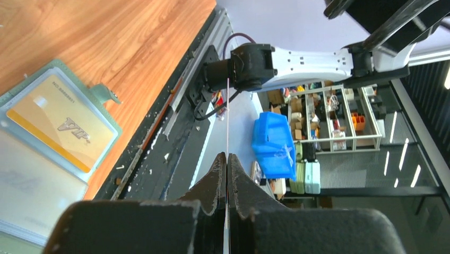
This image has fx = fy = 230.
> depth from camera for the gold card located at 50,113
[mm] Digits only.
203
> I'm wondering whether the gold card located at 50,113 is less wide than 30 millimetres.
No.
